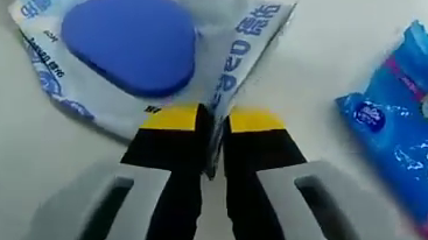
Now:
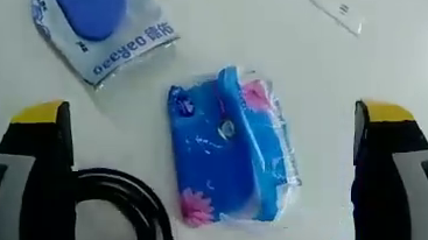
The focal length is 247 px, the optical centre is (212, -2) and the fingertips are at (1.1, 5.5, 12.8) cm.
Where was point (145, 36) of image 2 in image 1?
[243, 36]
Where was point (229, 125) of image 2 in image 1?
out of view
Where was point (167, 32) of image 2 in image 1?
[271, 12]
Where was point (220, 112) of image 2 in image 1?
[413, 94]
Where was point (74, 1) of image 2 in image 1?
[104, 47]
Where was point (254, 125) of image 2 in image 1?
out of view
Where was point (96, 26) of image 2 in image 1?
[163, 69]
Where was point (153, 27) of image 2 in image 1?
[246, 19]
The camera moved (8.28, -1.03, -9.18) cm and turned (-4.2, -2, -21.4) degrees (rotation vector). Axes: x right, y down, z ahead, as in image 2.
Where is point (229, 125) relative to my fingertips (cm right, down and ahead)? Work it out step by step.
In image 1: out of view, so can't triangulate
Estimated depth: about 17.9 cm
Right of the camera: about 1.4 cm
Down from the camera: about 10.2 cm
Offset = (right, down, depth) - fingertips = (1.4, 10.2, 17.9) - (1.1, 5.5, 12.8) = (0.3, 4.7, 5.1) cm
Between the fingers? no
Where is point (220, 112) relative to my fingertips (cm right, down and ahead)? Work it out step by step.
In image 1: (413, 94)
Lens distortion: too large to triangulate
Estimated depth: about 18.8 cm
Right of the camera: about 0.7 cm
Down from the camera: about 9.4 cm
Offset = (right, down, depth) - fingertips = (0.7, 9.4, 18.8) - (1.1, 5.5, 12.8) = (-0.4, 3.9, 6.0) cm
Between the fingers? no
